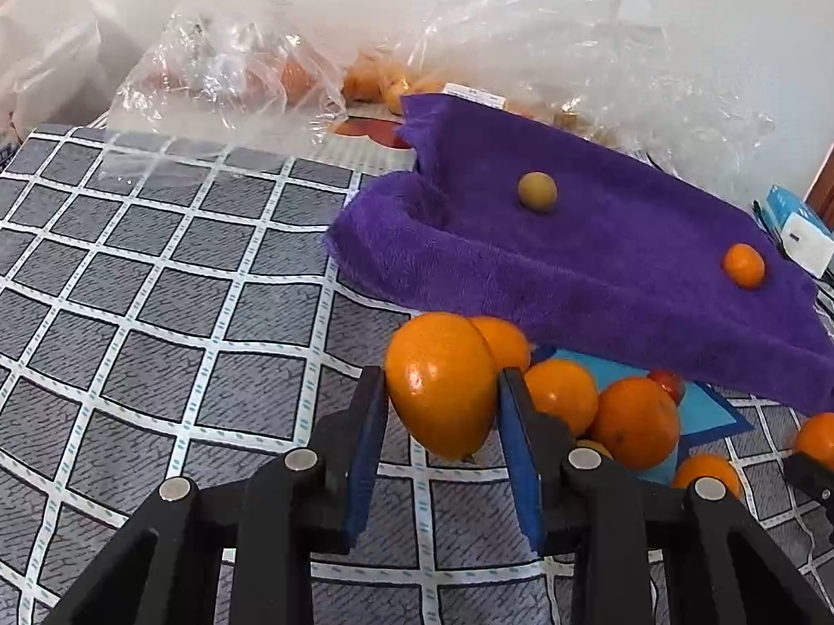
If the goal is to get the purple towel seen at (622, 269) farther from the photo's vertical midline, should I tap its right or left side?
Left.
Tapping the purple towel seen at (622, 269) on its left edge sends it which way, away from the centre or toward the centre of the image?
Away from the centre.
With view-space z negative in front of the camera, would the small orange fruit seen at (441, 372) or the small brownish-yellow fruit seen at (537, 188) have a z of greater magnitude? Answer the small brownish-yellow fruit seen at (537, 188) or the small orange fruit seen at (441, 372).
The small brownish-yellow fruit.
